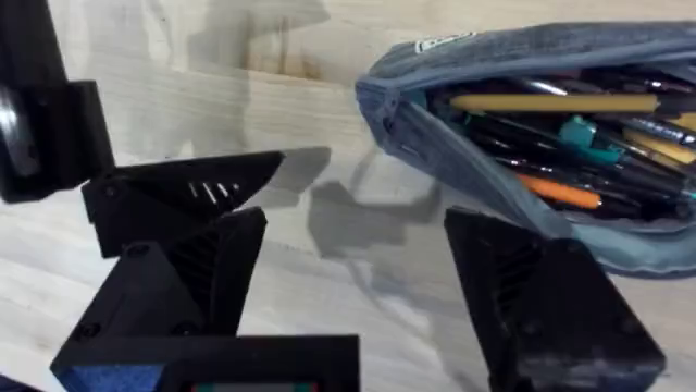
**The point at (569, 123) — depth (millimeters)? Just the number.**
242

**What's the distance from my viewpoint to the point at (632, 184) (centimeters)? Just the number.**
24

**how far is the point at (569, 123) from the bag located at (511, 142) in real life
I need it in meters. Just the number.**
0.03

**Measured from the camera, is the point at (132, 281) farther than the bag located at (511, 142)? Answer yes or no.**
No.

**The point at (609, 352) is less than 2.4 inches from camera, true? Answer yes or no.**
No.

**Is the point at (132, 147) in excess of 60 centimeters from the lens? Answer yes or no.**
No.

